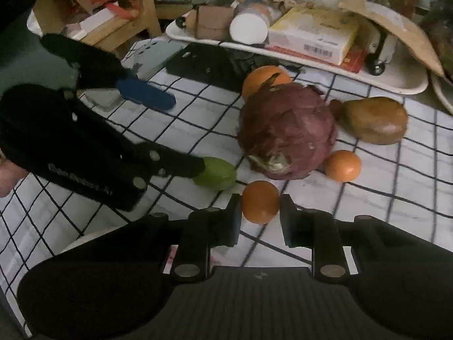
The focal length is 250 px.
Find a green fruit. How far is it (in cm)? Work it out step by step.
Location: (216, 173)
Endpoints: (211, 188), (220, 158)
Size in pixels = sqrt((220 - 211)**2 + (188 - 158)**2) = 31 px
Actual size ~ 2.6 cm
Depth = focal length * actual size / size in pixels = 250 * 2.6 / 31 = 21.0 cm
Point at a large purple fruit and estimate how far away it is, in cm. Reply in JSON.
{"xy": [287, 129], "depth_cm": 16.4}
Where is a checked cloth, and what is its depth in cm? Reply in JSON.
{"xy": [413, 200], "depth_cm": 18.9}
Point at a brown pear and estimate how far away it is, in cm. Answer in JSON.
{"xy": [374, 119], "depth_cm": 21.4}
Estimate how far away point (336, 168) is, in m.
0.197
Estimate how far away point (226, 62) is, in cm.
31.0
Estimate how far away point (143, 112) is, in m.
0.271
